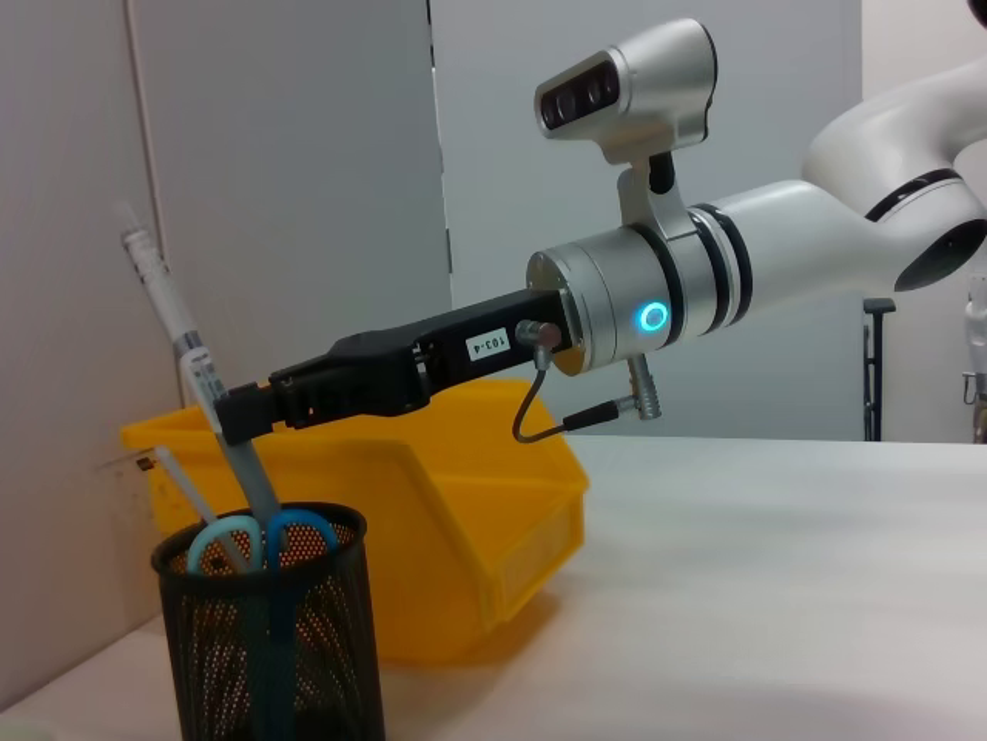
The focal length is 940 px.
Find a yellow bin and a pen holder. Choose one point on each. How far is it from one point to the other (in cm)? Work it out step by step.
Yellow bin: at (471, 510), depth ≈ 57.3 cm
Pen holder: at (272, 649), depth ≈ 35.0 cm
Gap across the image ≈ 7.3 cm
Depth gap = 57.3 − 35.0 = 22.3 cm
Straight-line distance = √(gap across the image² + depth gap²) = √(7.3² + 22.3²) = 23.5 cm
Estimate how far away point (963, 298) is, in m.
2.33
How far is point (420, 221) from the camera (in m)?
0.89
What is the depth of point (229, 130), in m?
0.63
